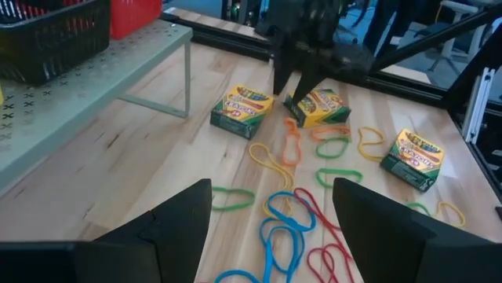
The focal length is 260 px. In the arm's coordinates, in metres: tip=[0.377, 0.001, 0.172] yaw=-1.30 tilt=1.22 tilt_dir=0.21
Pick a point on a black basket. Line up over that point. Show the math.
Black basket: at (55, 31)
Where the gripper would land: below the image
Error right in the image ~ -0.158 m
Error up in the image ~ 0.124 m
Image right, in the arm's axes = (cos(yaw), sin(yaw)) = (cos(-1.30), sin(-1.30)) = (0.267, -0.964)
Image up, in the arm's axes = (-sin(yaw), cos(yaw)) = (0.964, 0.267)
Move = error right * image right + error up * image up = -0.158 * (0.267, -0.964) + 0.124 * (0.964, 0.267) = (0.077, 0.185) m
New position = tip + move = (0.377, 0.001) + (0.077, 0.185) = (0.454, 0.186) m
Distance to move = sqrt(0.077**2 + 0.185**2) = 0.200 m
Lined up before moving (within 0.02 m)? 0.200 >= 0.02, so no
